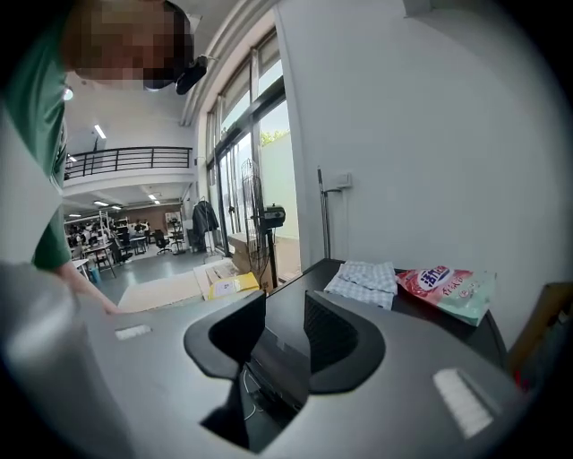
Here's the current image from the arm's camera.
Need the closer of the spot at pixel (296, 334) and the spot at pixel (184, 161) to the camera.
Looks like the spot at pixel (296, 334).
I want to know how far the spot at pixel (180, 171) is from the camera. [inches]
132.7 inches, roughly.
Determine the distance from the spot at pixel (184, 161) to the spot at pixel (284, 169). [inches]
roughly 154.2 inches
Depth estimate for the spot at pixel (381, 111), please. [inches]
About 19.5 inches.
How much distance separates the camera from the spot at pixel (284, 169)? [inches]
Looks like 58.3 inches.
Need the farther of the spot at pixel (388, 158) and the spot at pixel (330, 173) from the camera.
The spot at pixel (330, 173), it's more distant.
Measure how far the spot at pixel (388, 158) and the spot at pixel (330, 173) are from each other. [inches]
Best guess: 13.3 inches.
